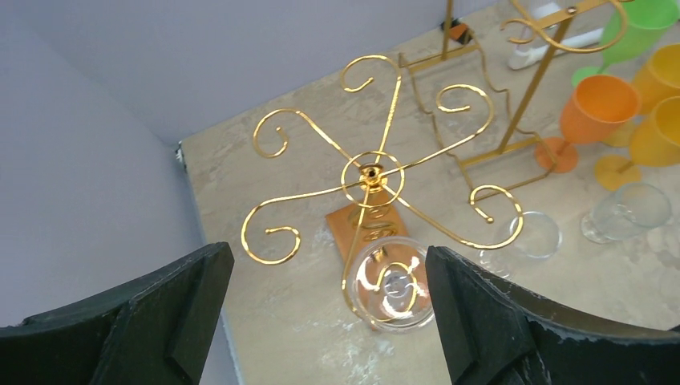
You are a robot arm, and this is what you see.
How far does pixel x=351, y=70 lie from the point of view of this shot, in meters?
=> 0.769 meters
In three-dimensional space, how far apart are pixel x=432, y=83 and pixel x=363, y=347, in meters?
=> 0.537 meters
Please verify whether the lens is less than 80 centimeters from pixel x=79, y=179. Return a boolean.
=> True
